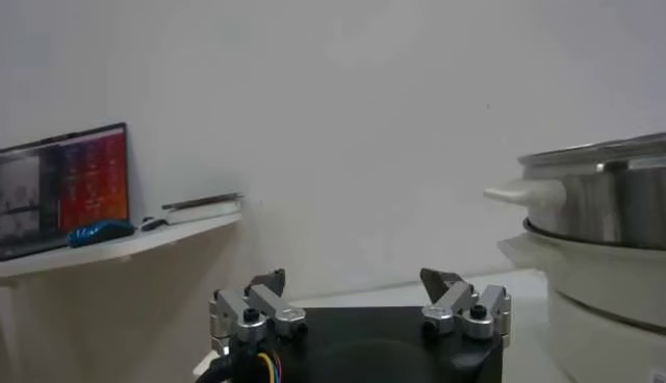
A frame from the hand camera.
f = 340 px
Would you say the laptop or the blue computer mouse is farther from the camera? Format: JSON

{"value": "laptop"}

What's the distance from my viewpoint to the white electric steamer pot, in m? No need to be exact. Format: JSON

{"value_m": 0.24}

